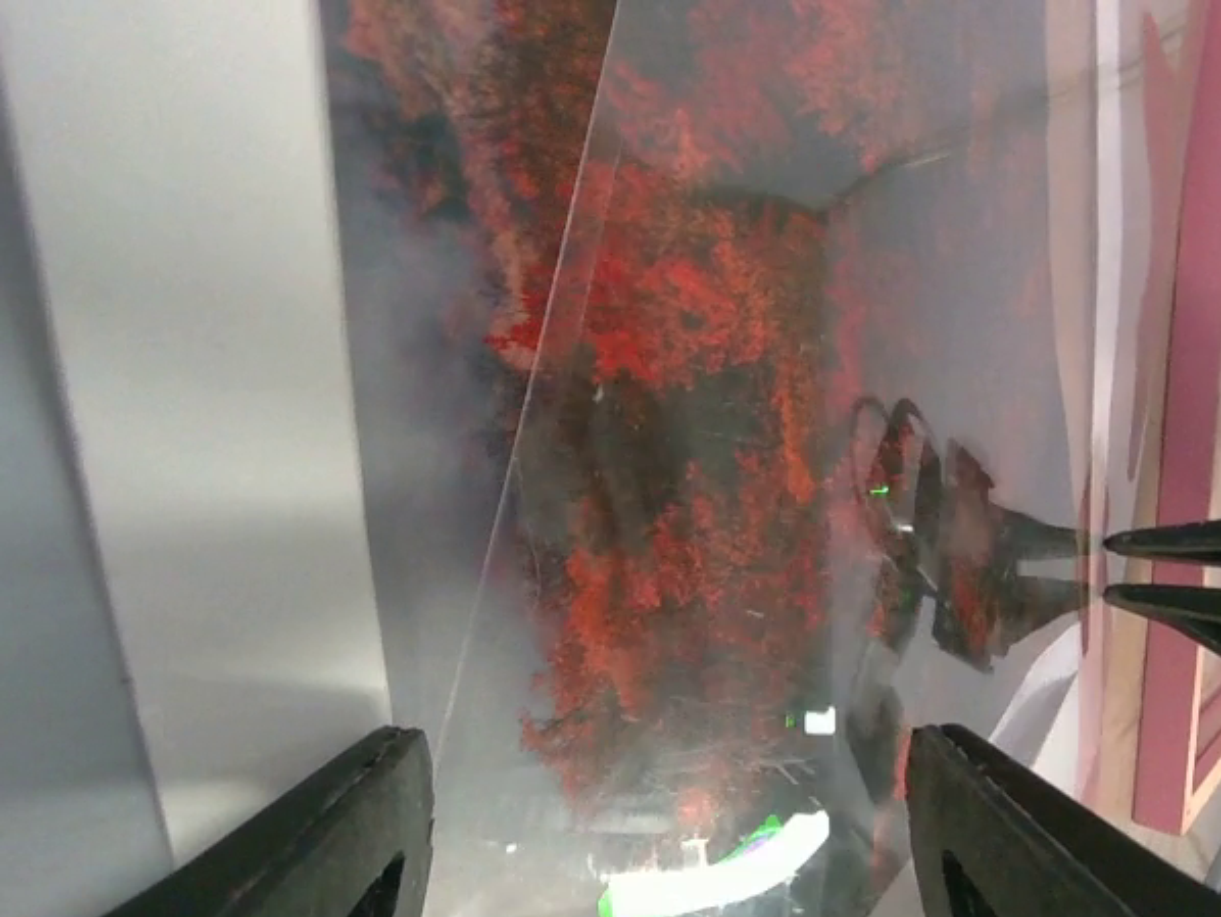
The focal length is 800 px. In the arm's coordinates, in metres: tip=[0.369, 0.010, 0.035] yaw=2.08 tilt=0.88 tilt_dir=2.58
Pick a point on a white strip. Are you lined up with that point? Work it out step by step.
White strip: pixel (170, 121)
Where the gripper would land if lowered straight down: (563, 734)
Error right in the image ≈ -0.045 m
Error up in the image ≈ 0.070 m
Image right, in the arm's axes = (cos(yaw), sin(yaw)) = (cos(2.08), sin(2.08)) = (-0.487, 0.873)
Image up, in the arm's axes = (-sin(yaw), cos(yaw)) = (-0.873, -0.487)
Move = error right * image right + error up * image up = -0.045 * (-0.487, 0.873) + 0.070 * (-0.873, -0.487) = (-0.039, -0.073) m
Target = tip + move = (0.369, 0.010) + (-0.039, -0.073) = (0.330, -0.063) m
Distance to move = sqrt((-0.039)^2 + (-0.073)^2) = 0.083 m
Lined up (within 0.02 m)? 0.083 >= 0.02, so no
